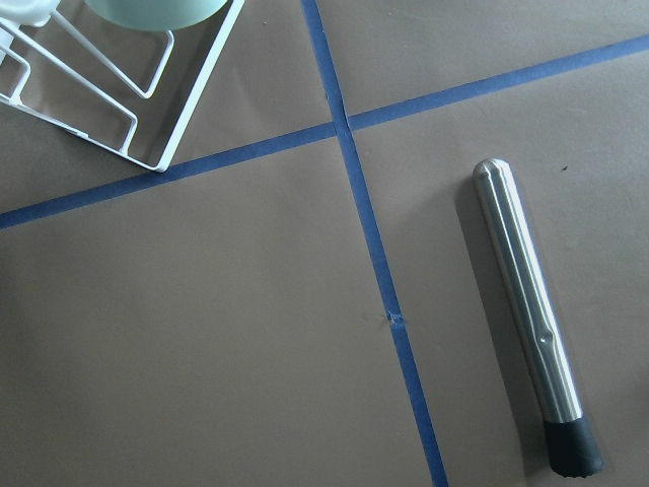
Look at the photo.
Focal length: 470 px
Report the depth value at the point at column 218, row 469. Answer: ~31.6 centimeters
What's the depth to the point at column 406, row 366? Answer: ~31.6 centimeters
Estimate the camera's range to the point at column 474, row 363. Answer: ~31.7 centimeters
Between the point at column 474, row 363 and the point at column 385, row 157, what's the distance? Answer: ~15.0 centimeters
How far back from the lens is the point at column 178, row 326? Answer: ~31.4 centimeters
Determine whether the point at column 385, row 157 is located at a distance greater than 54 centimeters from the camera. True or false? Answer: False
